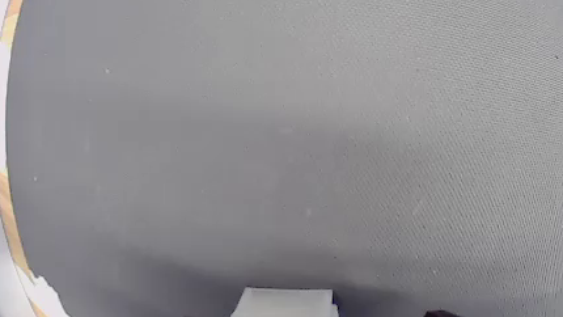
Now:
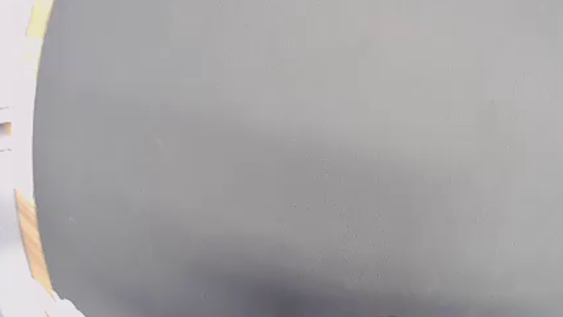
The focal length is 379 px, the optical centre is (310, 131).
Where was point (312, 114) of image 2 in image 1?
[251, 15]
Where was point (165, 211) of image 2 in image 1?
[113, 147]
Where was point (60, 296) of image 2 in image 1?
[36, 275]
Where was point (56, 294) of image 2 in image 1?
[32, 273]
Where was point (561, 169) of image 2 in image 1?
[550, 69]
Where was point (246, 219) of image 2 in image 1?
[190, 141]
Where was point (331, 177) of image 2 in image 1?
[276, 79]
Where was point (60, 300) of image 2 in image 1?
[36, 279]
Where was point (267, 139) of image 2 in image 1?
[207, 47]
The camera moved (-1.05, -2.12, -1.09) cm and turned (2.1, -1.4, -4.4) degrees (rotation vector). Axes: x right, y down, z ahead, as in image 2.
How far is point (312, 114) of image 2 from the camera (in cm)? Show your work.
Match in image 1: (251, 15)
Lens distortion: too large to triangulate
Estimated depth ≈ 9.7 cm
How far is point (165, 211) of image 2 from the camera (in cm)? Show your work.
Match in image 1: (113, 147)
Lens distortion: too large to triangulate
Estimated depth ≈ 10.6 cm
